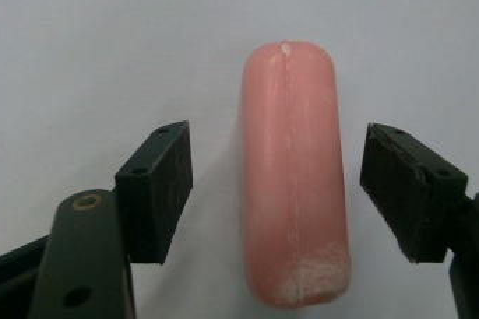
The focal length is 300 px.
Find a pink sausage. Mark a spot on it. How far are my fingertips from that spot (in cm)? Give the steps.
Where the fingertips would meet: pixel (271, 138), depth ≈ 10.8 cm
Pink sausage: pixel (293, 218), depth ≈ 8.2 cm
Ahead = object depth - fingertip depth = 8.2 - 10.8 = -2.6 cm
Right of the fingertips ≈ 0.5 cm
Down from the fingertips ≈ 2.3 cm
Total distance = √(ahead² + right² + down²) = √((-2.6)² + 0.5² + 2.3²) = 3.5 cm
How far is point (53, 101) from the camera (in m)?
0.14
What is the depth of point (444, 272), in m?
0.14
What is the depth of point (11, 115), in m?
0.13
